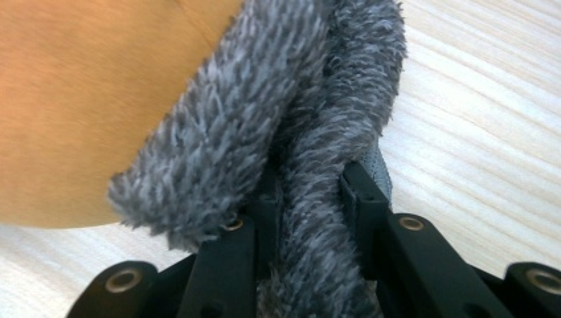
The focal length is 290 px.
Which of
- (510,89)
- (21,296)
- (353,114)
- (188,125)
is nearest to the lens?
(188,125)

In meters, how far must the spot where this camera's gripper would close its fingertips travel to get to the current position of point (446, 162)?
0.077

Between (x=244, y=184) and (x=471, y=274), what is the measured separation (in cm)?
5.1

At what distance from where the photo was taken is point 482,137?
0.142 metres

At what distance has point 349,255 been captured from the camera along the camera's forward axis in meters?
0.076

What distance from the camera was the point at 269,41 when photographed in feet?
0.211

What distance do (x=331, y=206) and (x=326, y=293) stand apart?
0.077 ft

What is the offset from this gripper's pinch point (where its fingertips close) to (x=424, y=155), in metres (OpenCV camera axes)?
(0.061, -0.010, 0.027)

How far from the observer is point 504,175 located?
0.138m

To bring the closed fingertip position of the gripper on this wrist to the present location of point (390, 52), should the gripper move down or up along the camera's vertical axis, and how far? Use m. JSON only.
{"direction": "up", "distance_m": 0.044}

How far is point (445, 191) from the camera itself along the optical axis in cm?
13.6

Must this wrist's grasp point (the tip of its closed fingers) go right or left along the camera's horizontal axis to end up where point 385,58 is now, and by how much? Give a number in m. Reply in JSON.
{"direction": "right", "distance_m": 0.026}

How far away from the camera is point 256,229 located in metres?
0.074

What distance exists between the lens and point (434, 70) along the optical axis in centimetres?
14.9

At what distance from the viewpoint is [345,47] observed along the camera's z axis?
0.312ft

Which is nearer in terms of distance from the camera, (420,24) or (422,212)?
(422,212)

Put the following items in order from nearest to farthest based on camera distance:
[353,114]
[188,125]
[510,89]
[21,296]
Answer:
1. [188,125]
2. [353,114]
3. [21,296]
4. [510,89]

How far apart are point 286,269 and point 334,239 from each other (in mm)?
15

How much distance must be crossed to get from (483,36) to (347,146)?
127 millimetres

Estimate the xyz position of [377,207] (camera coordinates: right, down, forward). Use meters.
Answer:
(0.025, 0.012, 0.074)

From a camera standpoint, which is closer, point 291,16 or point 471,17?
point 291,16

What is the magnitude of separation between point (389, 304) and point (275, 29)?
68 millimetres

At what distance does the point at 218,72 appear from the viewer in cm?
6.2

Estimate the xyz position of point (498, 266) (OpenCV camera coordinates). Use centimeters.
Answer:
(9.9, 4.8, 12.9)

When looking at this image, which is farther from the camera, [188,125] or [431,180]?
[431,180]

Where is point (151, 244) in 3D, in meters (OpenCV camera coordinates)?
(-0.057, 0.037, 0.127)
